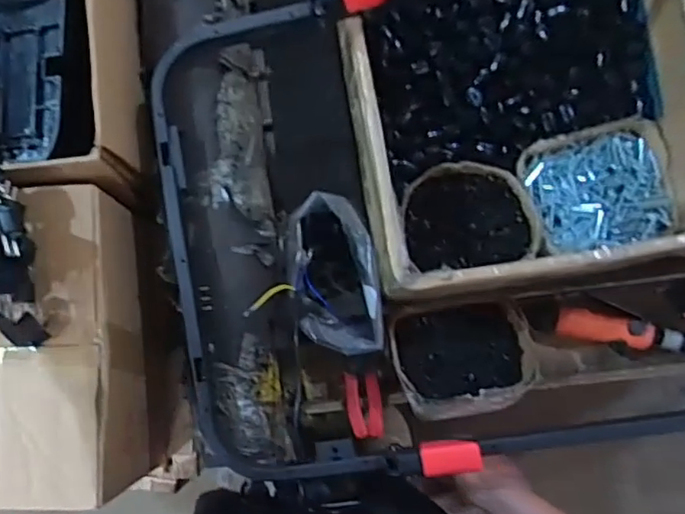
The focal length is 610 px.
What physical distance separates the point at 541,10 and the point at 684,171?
0.867ft

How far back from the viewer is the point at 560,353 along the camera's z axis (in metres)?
0.892

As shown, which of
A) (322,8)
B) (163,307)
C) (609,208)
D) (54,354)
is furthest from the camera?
(609,208)

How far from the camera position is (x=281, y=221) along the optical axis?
754mm

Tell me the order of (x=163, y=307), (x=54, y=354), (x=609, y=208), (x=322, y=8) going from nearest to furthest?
(x=54, y=354)
(x=322, y=8)
(x=163, y=307)
(x=609, y=208)

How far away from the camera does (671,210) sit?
81.5 centimetres

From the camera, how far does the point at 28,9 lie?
67.9 cm

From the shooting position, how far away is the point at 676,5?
0.790 m

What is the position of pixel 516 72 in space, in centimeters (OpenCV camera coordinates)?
(21.0, -22.9, 86.9)

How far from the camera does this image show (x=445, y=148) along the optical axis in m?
0.854

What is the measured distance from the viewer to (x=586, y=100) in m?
0.861

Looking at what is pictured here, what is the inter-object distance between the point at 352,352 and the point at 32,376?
0.402 metres

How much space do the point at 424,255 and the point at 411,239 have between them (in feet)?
0.089

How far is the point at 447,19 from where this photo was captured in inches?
33.59

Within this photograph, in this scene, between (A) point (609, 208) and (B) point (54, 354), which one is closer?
(B) point (54, 354)

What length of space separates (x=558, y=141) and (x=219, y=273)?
0.452 meters

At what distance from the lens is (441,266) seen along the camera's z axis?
2.658ft

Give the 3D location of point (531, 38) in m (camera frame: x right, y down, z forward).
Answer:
(0.222, -0.266, 0.857)

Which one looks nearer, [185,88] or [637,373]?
[185,88]

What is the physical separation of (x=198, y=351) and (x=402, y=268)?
0.785 feet

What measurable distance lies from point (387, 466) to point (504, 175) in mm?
407

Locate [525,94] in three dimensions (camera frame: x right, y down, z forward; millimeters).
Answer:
(225, -206, 886)

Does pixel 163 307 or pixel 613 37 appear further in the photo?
pixel 613 37
